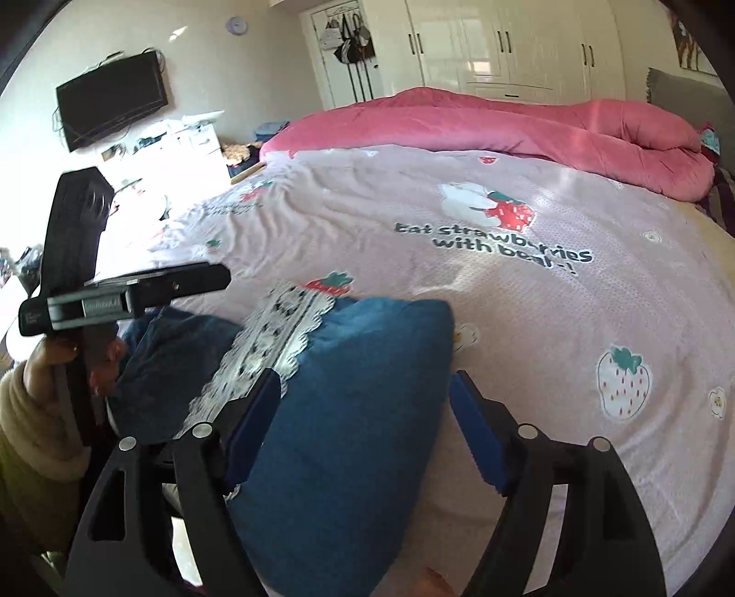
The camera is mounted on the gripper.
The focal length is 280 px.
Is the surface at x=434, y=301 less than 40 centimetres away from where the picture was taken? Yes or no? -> yes
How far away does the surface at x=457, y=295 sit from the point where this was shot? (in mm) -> 252 millimetres
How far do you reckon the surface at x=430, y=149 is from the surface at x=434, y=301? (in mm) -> 571 millimetres
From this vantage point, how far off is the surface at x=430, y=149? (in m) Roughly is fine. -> 0.61 metres
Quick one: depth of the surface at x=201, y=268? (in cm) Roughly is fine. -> 16 centimetres
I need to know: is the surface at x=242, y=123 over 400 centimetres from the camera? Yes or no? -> no
